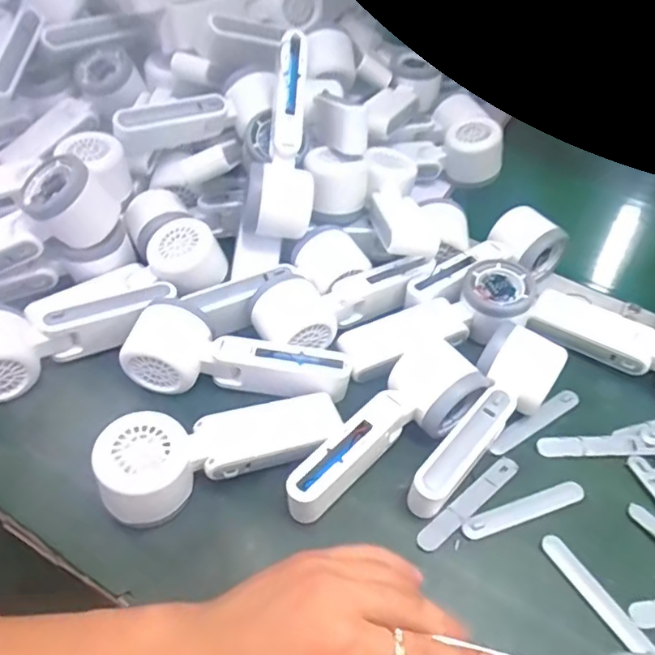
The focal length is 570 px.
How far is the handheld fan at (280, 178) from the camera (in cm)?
47.8
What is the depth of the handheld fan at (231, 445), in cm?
38.1
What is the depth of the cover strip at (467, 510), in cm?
39.5
